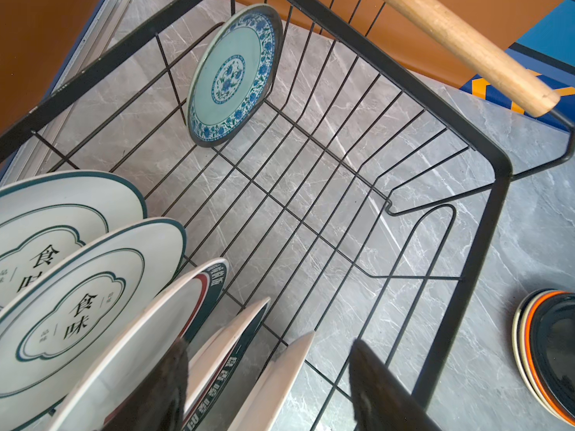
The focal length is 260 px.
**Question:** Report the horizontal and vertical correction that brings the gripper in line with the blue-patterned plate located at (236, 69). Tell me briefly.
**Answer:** 1.3in to the left and 3.4in up, roughly.

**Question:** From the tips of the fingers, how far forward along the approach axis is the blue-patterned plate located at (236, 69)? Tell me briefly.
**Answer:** Looks like 10.3in.

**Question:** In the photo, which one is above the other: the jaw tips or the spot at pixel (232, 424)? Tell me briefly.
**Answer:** In the photo, the jaw tips are above the spot at pixel (232, 424).

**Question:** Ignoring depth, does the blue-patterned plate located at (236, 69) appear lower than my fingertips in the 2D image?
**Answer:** No.

